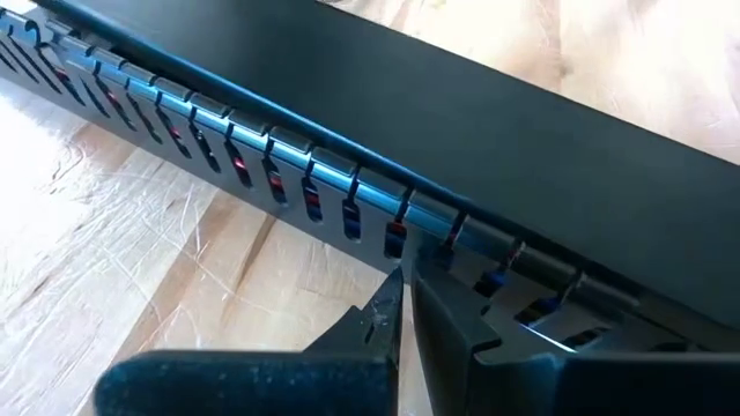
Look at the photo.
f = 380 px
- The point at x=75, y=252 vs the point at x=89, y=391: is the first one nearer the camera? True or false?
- False
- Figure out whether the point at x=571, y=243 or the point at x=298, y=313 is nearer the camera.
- The nearer to the camera, of the point at x=298, y=313 and the point at x=571, y=243, is the point at x=571, y=243.
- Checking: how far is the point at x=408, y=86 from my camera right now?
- The depth of the point at x=408, y=86 is 11 cm.
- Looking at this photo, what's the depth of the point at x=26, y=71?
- The point at x=26, y=71 appears at a camera distance of 15 cm.
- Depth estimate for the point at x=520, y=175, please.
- The camera's distance to the point at x=520, y=175 comes out to 10 cm.
